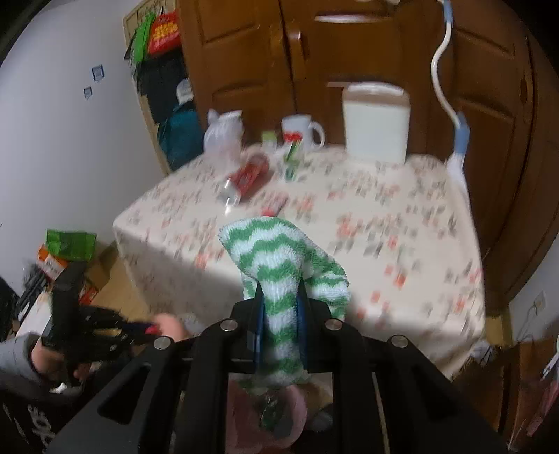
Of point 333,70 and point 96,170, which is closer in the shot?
point 333,70

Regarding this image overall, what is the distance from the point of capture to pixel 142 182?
1823mm

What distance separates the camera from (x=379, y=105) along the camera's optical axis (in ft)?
1.22

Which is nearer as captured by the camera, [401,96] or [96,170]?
[401,96]

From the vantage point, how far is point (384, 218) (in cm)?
31.4

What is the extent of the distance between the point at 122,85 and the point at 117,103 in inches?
7.74

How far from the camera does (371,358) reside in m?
0.06

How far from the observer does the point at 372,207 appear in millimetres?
341

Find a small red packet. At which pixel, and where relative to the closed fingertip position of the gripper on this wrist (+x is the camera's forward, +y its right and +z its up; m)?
(274, 204), offset (0.260, -0.006, 0.086)

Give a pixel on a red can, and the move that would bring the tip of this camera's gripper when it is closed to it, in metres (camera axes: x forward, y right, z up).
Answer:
(246, 178), offset (0.266, -0.058, 0.137)

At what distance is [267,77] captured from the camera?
522 mm

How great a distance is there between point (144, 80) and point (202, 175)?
1.53 meters

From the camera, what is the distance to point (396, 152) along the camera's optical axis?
0.43 m

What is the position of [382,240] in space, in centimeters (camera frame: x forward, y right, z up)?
(28.1, 14.9, -1.2)

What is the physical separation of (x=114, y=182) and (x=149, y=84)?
0.94 metres

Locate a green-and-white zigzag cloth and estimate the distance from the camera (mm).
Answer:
[287, 262], 112 mm

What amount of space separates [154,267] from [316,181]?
424 millimetres

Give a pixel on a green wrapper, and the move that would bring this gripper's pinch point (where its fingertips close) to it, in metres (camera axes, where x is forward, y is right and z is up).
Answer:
[292,157], offset (0.301, 0.030, 0.192)

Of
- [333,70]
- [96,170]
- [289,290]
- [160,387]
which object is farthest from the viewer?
[96,170]

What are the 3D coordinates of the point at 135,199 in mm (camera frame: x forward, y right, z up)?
(1802, -1413, 317)

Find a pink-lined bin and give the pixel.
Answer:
[269,419]

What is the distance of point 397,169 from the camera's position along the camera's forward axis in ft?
1.41
